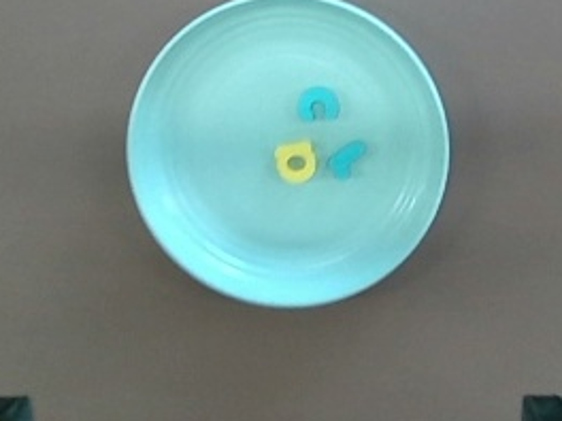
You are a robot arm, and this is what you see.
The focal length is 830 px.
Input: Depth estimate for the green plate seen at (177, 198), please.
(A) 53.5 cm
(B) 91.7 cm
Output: (A)
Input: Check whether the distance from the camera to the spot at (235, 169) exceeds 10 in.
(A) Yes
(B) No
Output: (A)
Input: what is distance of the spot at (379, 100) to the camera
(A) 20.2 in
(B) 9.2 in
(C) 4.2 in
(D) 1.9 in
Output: (A)
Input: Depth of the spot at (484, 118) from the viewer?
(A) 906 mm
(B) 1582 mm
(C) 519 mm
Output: (C)
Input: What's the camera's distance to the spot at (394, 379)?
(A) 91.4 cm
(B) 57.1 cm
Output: (B)
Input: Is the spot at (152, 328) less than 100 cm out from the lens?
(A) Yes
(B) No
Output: (A)
